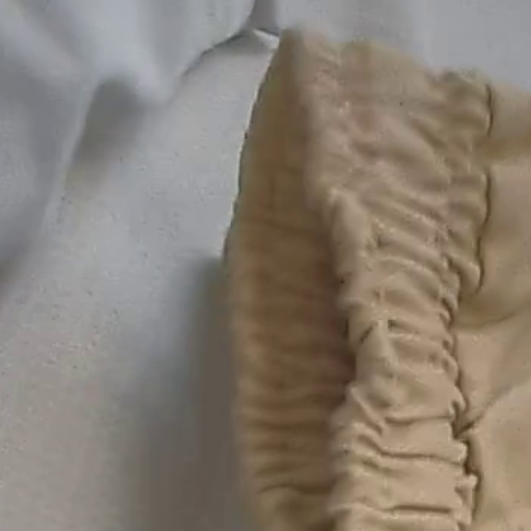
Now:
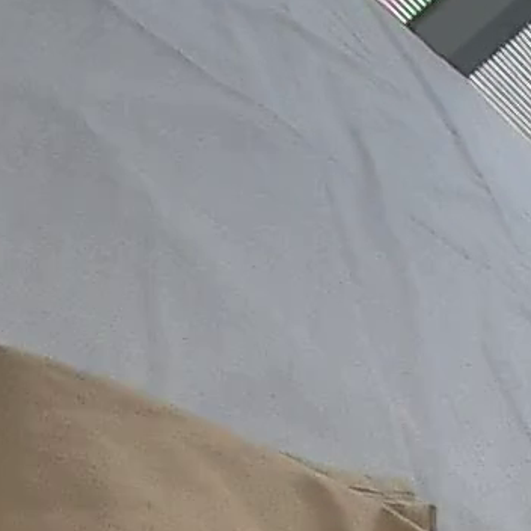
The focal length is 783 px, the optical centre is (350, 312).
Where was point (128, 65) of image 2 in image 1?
out of view
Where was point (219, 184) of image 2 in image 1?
out of view
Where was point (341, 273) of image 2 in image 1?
out of view
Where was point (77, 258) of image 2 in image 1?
out of view
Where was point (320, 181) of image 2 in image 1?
out of view
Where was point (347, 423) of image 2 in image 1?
out of view
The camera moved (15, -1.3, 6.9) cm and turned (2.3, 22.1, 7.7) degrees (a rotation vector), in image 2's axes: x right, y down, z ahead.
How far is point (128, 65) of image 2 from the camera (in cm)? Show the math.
Match in image 1: out of view, so can't triangulate
Depth by eye ≈ 42.1 cm
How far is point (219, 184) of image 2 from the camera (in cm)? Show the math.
Match in image 1: out of view, so can't triangulate
Depth by eye ≈ 42.2 cm
